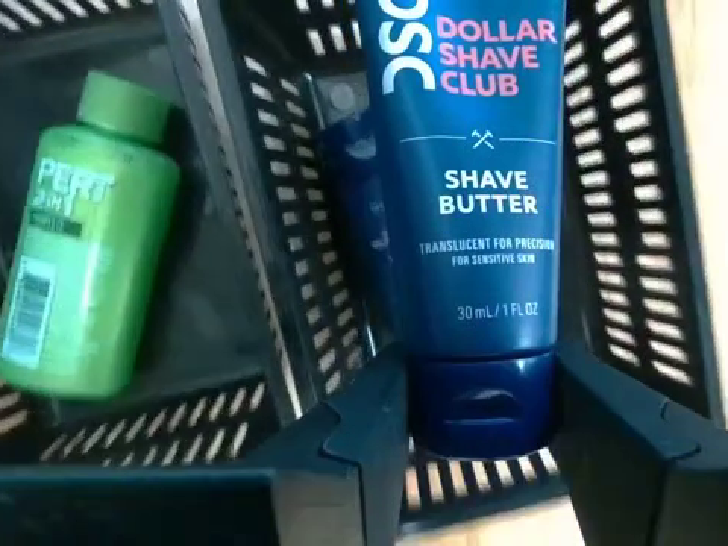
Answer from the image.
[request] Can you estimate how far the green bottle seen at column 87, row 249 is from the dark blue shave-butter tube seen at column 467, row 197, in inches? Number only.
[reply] 4.9
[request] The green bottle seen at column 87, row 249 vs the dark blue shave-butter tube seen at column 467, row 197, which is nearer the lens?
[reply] dark blue shave-butter tube
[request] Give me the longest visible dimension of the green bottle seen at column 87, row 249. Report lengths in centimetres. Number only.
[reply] 9.7
